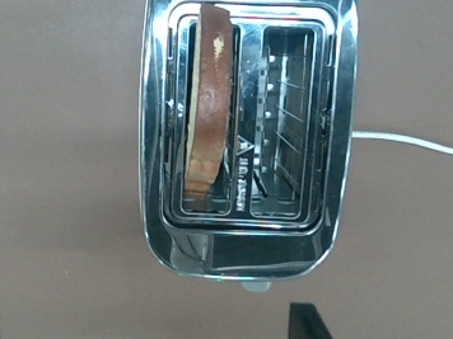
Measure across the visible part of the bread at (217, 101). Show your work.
True size ≈ 2.0 cm
Endpoints: (195, 100), (230, 103)
Size in pixels = √((230 − 195)² + (103 − 100)²) = 35 px
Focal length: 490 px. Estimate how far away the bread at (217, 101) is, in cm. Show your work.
Depth = focal length × true size / size in pixels = 490 × 2.0 / 35 = 28.0 cm
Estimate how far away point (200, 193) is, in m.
0.372
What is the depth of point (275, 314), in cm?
57.9
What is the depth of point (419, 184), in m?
0.549
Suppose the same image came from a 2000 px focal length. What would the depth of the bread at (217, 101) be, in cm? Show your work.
Depth = focal length × true size / size in pixels = 2000 × 2.0 / 35 = 114.3 cm
